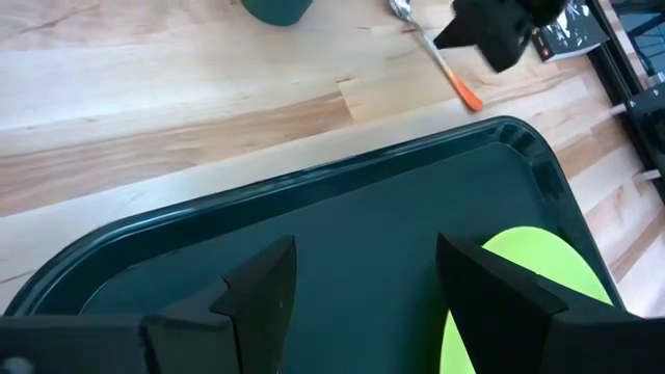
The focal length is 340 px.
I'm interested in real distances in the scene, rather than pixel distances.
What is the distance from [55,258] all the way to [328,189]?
15.0 centimetres

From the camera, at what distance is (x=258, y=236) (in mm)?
210

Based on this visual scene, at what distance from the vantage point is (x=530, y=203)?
0.348m

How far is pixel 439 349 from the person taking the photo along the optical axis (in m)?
0.248

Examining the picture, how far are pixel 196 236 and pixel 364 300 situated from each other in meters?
0.117

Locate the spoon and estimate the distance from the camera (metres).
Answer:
(442, 60), 0.345 metres

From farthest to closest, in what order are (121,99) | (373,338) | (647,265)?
(647,265), (373,338), (121,99)

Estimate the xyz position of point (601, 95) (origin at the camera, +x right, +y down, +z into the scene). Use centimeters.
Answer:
(39.4, -14.1, 49.4)

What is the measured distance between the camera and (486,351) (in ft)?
0.257

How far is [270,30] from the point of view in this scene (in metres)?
0.257

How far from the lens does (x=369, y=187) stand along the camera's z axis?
10.18 inches

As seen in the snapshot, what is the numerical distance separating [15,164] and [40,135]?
0.061ft

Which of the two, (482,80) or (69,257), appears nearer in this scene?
(69,257)

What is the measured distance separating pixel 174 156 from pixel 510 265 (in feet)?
0.620

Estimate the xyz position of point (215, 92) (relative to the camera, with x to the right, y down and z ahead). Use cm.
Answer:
(-8.0, -6.5, 22.4)

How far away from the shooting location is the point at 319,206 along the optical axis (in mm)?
235

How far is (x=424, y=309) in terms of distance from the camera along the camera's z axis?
0.828ft

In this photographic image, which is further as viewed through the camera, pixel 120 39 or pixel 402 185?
pixel 402 185
